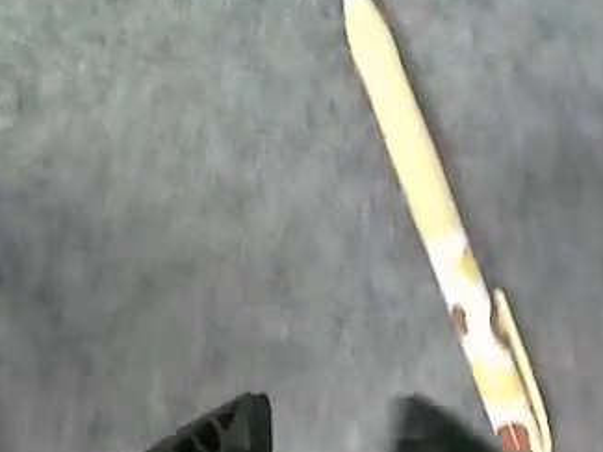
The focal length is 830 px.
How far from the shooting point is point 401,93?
0.21 metres

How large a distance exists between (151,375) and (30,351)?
0.102 ft

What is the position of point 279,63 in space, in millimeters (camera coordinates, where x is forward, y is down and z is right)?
(222, -42, -6)

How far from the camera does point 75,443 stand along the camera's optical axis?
0.21m

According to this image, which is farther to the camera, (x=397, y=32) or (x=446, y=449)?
(x=397, y=32)

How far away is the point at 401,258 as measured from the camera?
0.22 m

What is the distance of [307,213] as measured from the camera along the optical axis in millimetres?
219

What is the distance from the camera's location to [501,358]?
0.21 metres

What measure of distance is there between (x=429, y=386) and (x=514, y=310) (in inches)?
1.19

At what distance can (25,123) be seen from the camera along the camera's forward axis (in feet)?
0.73

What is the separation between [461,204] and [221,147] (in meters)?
0.06

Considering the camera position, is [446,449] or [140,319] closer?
[446,449]

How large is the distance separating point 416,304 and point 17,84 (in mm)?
117

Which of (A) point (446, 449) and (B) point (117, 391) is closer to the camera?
(A) point (446, 449)

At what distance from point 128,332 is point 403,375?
0.07 m

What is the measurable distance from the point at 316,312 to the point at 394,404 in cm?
3.2

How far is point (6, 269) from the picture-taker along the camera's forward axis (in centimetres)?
21.8

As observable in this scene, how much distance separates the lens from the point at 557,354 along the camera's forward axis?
0.22 meters

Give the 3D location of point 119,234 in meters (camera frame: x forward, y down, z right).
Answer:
(0.219, 0.002, -0.047)

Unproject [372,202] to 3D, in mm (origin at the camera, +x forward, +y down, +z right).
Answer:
(220, -6, 19)

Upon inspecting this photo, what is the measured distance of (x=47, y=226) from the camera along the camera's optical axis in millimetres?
219
